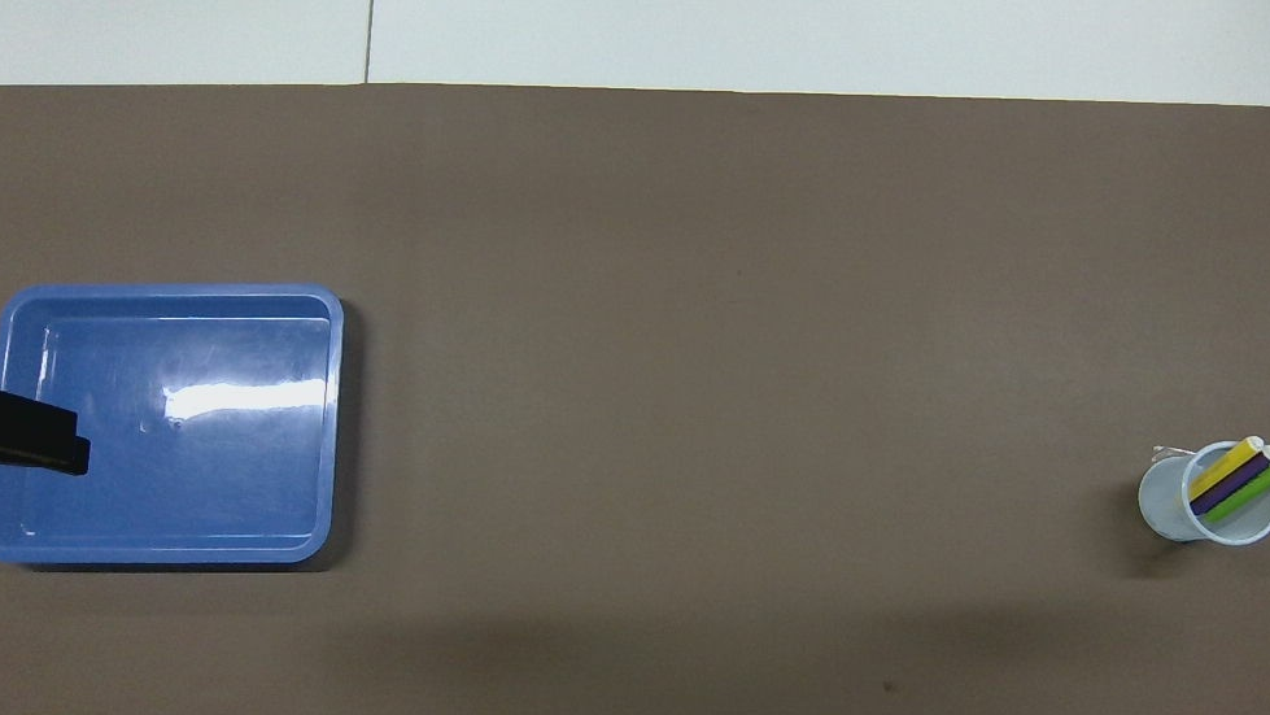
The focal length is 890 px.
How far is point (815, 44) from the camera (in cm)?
94.3
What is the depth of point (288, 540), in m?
0.850
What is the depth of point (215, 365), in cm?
88.5
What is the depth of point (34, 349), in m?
0.880
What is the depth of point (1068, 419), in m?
0.894
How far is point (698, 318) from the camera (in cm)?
89.8
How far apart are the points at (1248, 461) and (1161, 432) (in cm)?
11.4
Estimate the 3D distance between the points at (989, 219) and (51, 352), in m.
0.958
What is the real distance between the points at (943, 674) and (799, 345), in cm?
34.9
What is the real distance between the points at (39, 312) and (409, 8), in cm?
48.0
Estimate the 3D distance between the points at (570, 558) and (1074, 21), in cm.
77.3
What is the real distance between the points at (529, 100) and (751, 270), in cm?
29.3
